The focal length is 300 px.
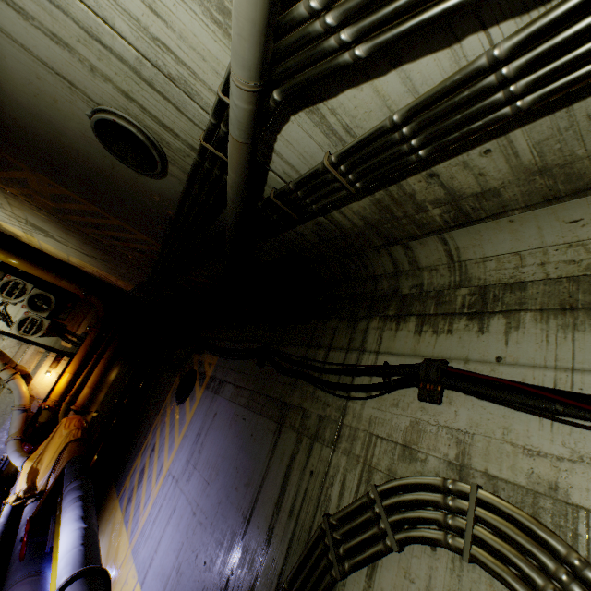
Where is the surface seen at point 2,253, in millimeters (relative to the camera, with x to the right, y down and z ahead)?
(-9891, -1417, 9969)

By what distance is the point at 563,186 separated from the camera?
211 centimetres

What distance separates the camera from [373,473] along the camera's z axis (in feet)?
8.87

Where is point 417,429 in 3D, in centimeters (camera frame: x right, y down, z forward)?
(108, 118, 260)

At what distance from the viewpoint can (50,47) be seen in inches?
101

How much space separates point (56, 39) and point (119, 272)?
824 centimetres

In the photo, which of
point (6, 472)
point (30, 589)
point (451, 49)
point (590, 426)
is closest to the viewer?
point (451, 49)

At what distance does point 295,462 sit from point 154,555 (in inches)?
131

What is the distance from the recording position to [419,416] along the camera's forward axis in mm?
2646

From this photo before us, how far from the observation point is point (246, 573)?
10.5ft

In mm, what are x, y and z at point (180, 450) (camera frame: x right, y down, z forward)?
(-2231, 3002, 5734)

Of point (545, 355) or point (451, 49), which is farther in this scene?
point (545, 355)

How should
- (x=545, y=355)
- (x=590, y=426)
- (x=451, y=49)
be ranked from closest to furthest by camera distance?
(x=451, y=49) < (x=590, y=426) < (x=545, y=355)

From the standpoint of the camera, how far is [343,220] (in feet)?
10.8

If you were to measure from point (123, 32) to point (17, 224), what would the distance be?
370 inches

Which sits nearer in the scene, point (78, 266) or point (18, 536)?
point (18, 536)

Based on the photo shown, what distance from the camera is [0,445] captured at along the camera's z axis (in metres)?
9.73

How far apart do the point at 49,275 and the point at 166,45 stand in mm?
11663

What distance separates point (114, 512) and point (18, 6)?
854 centimetres

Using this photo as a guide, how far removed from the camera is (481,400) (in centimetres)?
235

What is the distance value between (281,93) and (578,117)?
71.4 inches

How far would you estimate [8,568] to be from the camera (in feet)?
19.5

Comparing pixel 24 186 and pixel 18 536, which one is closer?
pixel 24 186
